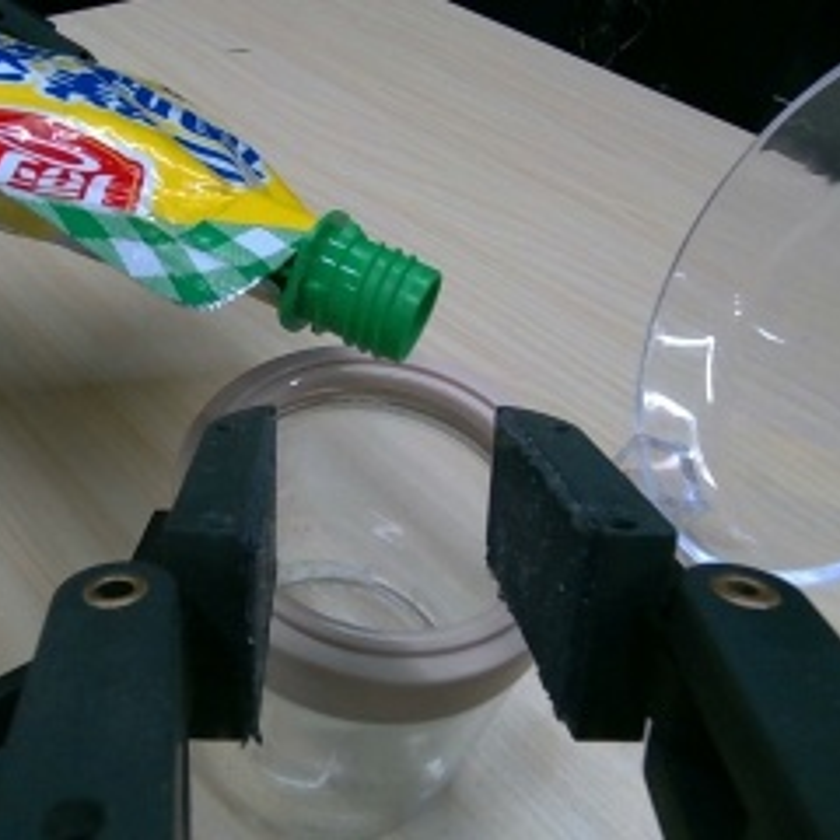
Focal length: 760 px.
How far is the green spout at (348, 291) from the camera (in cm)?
11.8
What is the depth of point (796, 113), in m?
0.124
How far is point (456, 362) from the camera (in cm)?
31.3
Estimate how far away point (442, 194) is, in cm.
40.4
